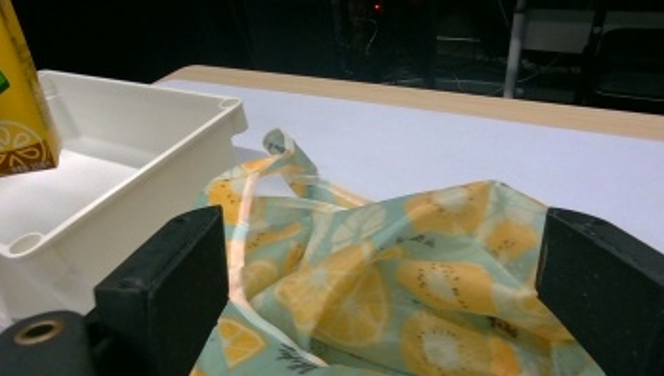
Taking pixel x=521, y=375 as the reference, pixel x=69, y=302 is farther away by 6.7 cm.
The distance from the camera to pixel x=60, y=60 is 124.6 cm.
Measured from the camera, the farther of pixel x=367, y=12 and pixel x=65, y=319 is pixel x=367, y=12.
From the viewpoint of this photo, pixel x=350, y=193 is 27.5 cm away.
